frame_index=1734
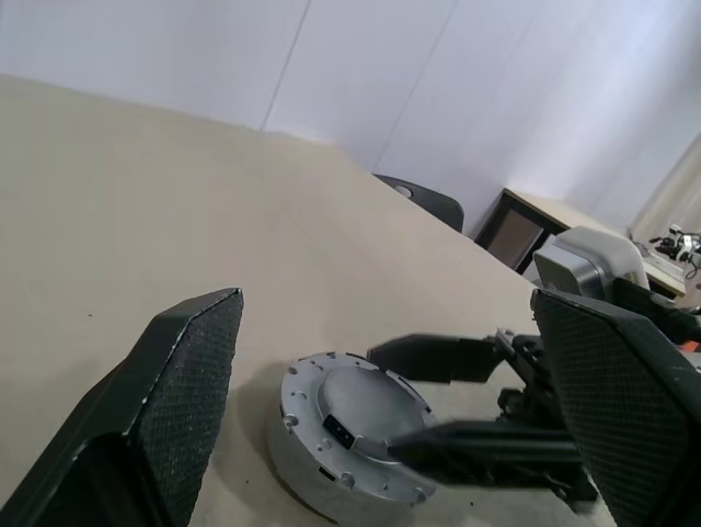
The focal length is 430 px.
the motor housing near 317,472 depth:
7.2 inches
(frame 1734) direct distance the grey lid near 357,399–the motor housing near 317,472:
1.5 inches
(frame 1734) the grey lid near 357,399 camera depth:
8.1 inches
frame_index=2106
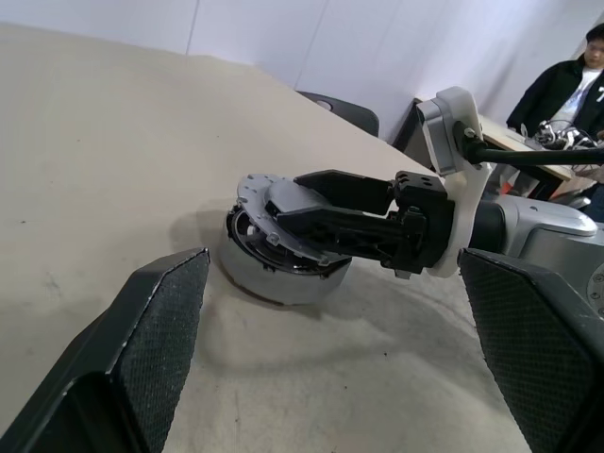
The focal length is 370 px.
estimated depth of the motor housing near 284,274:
9.0 inches
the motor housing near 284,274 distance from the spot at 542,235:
6.3 inches
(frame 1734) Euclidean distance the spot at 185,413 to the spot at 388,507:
5.7 inches
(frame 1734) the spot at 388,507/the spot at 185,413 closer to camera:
The spot at 185,413
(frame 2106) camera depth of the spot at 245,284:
9.5 inches
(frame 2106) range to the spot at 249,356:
8.1 inches
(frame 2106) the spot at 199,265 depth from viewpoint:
3.9 inches
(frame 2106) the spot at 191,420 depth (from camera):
6.4 inches
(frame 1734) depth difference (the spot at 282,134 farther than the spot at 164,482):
30.8 inches
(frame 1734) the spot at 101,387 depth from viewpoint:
2.6 inches
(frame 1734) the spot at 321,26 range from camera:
30.2 inches
